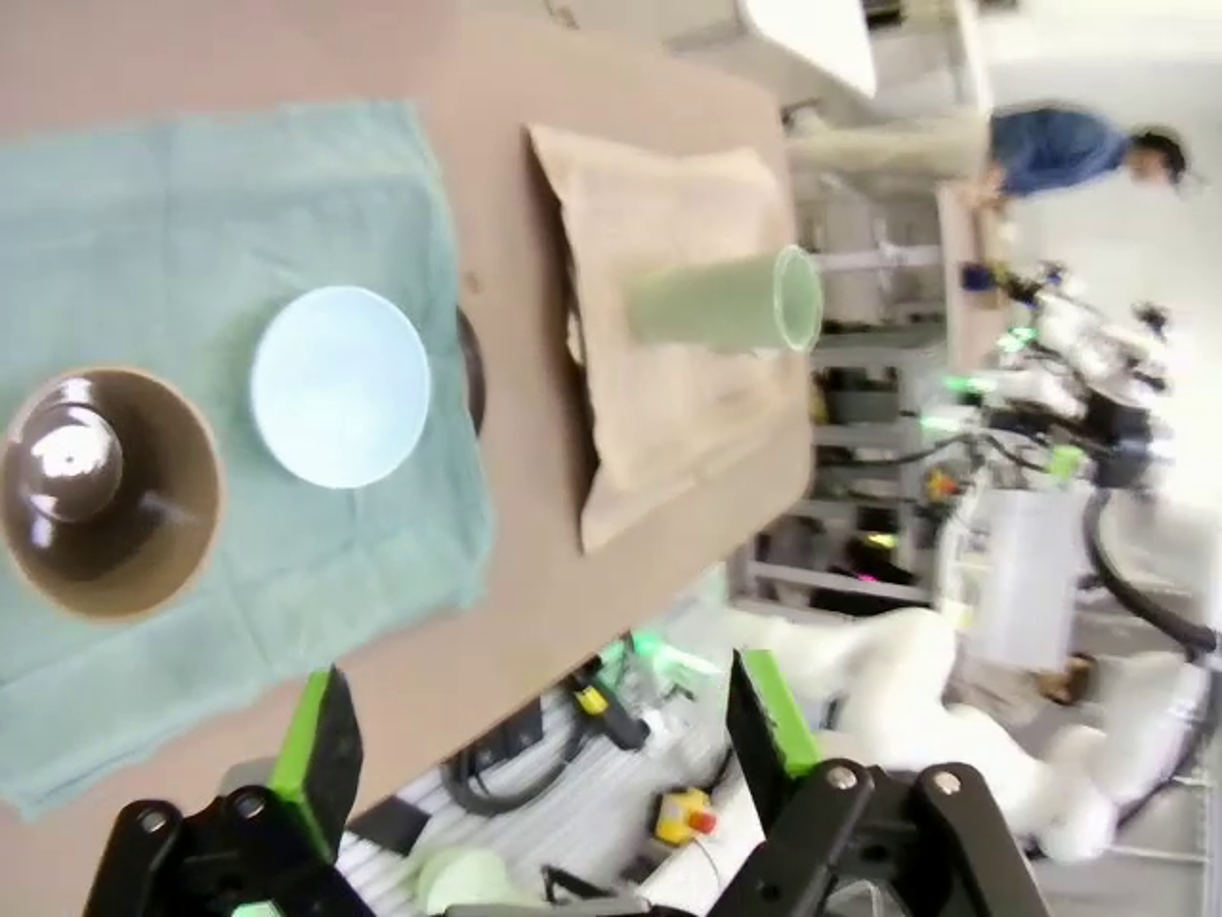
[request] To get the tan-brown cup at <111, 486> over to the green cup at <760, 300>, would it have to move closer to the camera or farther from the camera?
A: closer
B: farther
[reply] B
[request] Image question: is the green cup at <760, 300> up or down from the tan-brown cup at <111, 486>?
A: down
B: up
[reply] B
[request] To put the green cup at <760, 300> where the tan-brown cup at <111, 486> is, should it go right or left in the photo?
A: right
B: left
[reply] B
